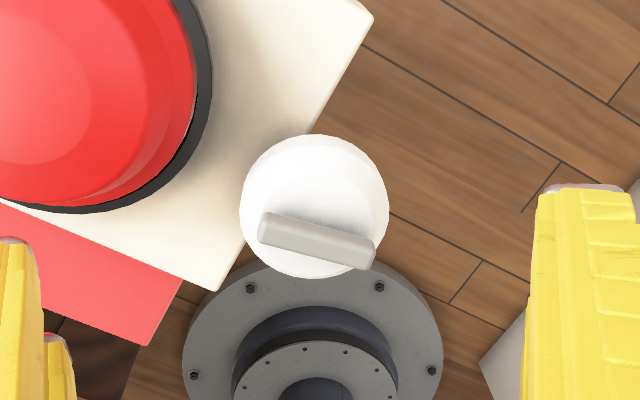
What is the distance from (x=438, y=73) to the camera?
925mm

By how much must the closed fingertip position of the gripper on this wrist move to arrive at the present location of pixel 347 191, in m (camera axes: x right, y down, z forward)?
(0.016, -0.024, 0.018)

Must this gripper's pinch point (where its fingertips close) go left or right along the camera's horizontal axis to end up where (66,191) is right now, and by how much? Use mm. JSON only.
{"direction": "left", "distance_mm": 65}

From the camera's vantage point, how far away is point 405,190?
1018 mm

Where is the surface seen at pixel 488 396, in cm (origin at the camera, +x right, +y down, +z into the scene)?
(38.4, 44.8, 125.4)

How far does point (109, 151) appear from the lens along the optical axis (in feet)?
0.499

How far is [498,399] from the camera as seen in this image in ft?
3.611

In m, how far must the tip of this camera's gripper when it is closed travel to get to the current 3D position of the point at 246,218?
0.034

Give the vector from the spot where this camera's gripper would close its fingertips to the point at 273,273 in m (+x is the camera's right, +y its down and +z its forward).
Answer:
(-0.080, 0.116, 0.885)

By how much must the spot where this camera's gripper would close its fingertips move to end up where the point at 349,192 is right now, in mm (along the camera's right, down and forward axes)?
(16, -23, 18)

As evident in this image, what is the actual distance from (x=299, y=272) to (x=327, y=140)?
4.3 cm

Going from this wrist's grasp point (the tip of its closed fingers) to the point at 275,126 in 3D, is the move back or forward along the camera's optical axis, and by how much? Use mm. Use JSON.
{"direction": "forward", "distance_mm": 43}

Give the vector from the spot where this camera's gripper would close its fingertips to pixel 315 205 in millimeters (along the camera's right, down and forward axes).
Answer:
(6, -20, 19)

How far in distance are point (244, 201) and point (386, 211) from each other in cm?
4.5

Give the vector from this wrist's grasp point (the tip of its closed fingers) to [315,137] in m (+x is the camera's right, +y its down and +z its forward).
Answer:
(0.006, -0.041, 0.027)

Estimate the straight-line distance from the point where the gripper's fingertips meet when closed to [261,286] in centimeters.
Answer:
91.3

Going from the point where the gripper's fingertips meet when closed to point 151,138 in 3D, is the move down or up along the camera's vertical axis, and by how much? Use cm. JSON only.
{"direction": "up", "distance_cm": 3.9}

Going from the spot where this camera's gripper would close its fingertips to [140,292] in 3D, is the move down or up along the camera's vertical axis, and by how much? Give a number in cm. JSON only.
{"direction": "down", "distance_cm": 2.2}

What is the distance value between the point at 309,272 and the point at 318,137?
0.043m

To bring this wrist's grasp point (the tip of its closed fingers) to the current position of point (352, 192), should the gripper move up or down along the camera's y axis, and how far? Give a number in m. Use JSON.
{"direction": "up", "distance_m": 0.023}
